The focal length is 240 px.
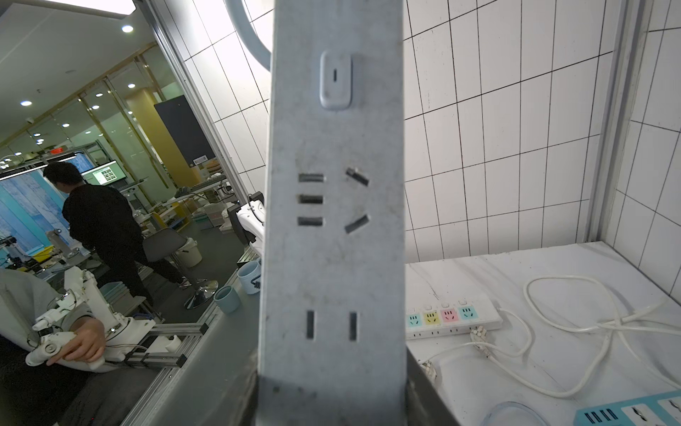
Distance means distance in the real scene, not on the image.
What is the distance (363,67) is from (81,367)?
3.589 feet

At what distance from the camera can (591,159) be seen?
0.55 meters

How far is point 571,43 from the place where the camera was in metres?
0.47

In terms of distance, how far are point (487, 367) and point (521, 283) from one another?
0.726 feet

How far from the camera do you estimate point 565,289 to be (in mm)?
515

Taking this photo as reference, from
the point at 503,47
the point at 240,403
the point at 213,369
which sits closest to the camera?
the point at 240,403

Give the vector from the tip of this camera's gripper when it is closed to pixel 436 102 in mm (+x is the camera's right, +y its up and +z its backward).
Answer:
(257, 300, -488)

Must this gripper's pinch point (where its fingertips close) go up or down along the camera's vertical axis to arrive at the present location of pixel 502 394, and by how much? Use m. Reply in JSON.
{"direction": "down", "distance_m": 0.249}

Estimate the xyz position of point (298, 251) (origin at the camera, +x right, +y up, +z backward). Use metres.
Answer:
(-0.010, -0.011, -0.072)

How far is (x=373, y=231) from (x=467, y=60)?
62.4cm

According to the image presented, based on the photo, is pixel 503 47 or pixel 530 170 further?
pixel 530 170

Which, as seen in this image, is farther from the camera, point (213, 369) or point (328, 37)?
point (213, 369)

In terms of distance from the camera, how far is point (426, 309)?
0.58 meters

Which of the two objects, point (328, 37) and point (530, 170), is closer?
point (328, 37)

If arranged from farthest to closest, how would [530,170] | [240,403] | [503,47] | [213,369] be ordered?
[213,369] → [530,170] → [503,47] → [240,403]

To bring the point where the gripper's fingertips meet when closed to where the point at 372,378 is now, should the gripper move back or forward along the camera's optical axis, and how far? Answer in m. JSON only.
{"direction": "back", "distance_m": 0.027}

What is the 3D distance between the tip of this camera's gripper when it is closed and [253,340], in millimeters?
764

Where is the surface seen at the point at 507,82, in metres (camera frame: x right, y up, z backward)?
(0.389, 0.266, -0.523)

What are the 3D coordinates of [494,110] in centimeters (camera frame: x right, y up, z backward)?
(38.2, 22.0, -55.5)

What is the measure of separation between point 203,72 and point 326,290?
0.85 meters

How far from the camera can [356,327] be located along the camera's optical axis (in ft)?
0.23

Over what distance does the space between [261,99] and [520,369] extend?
84.5 cm

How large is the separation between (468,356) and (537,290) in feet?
0.73

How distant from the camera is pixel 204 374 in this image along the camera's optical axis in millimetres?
709

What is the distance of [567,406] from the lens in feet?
1.24

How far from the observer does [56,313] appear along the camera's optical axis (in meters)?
0.69

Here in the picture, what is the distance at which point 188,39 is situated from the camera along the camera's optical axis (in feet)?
2.21
